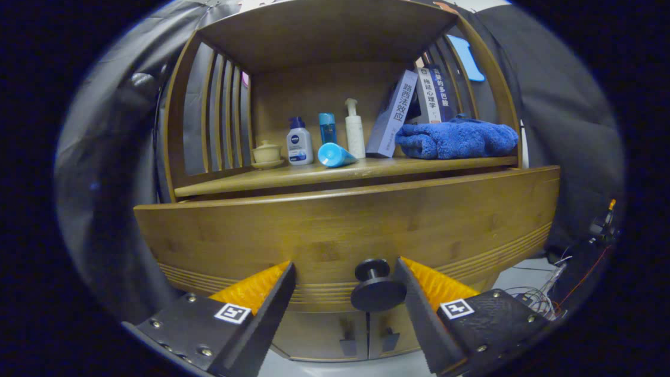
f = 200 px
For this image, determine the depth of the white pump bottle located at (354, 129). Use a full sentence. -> The white pump bottle located at (354, 129) appears at a camera distance of 49.8 cm.
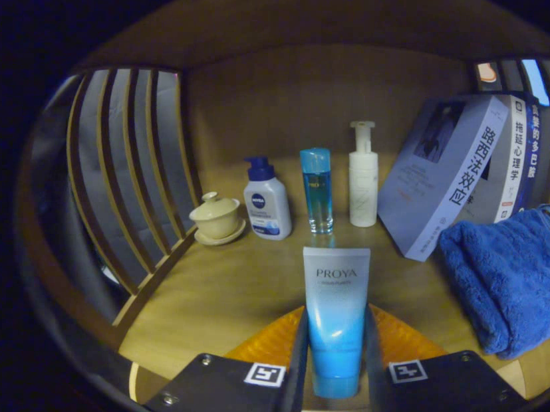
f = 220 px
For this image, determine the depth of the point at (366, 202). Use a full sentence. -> The point at (366, 202) appears at a camera distance of 31.4 cm.
